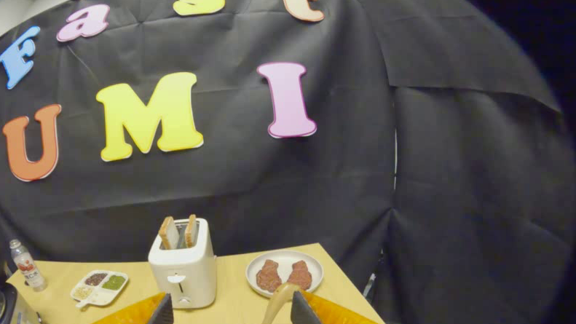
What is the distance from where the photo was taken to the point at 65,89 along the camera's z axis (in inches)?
20.79

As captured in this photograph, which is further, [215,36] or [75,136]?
[215,36]

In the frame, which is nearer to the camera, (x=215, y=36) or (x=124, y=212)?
(x=124, y=212)

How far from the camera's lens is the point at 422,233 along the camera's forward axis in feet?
2.704

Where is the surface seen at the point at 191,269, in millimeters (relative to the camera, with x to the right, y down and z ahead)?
(-182, 238, 385)

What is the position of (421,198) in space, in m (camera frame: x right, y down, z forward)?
(0.564, 0.132, 0.852)

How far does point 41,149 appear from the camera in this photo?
493 mm

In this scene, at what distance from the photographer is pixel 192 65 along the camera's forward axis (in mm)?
714

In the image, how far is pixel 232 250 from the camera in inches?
30.44

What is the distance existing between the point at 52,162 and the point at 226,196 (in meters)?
0.680

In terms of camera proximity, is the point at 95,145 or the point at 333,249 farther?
the point at 333,249

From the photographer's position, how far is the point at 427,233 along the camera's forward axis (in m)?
0.804

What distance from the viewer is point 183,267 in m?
0.376

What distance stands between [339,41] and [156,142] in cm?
87.0

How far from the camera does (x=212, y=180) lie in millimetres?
740

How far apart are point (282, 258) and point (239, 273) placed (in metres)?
0.135

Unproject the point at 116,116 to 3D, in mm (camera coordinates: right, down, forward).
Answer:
(-555, -208, 627)

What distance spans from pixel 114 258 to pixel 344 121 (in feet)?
3.464

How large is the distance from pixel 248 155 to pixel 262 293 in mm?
490

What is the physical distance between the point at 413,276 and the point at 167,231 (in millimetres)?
1001

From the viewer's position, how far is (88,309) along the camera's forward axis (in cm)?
30.1
